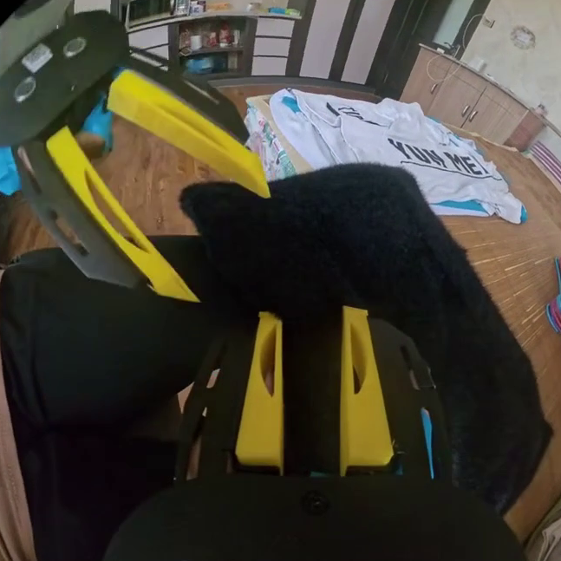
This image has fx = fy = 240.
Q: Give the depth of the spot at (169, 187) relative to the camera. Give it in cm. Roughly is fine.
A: 123 centimeters.
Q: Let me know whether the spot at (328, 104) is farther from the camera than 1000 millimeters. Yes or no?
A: No.
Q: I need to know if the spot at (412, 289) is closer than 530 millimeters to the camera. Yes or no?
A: Yes.
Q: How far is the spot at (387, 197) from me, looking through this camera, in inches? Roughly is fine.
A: 12 inches.
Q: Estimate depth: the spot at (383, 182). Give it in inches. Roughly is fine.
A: 13 inches.
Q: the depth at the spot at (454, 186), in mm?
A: 475 millimeters.
